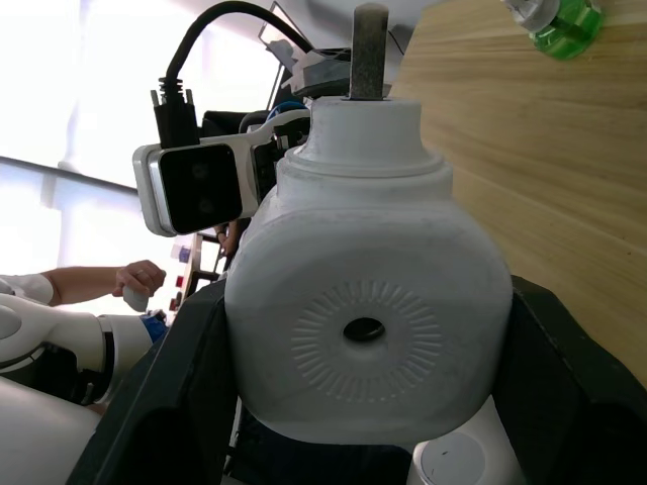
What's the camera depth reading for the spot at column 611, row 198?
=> approximately 258 mm
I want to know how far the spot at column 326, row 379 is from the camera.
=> approximately 82 mm
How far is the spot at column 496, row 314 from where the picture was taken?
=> approximately 76 mm
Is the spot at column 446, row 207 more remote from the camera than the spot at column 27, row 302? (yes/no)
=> no
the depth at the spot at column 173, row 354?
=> approximately 65 mm
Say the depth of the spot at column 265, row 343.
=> approximately 77 mm
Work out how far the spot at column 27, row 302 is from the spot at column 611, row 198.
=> approximately 429 mm
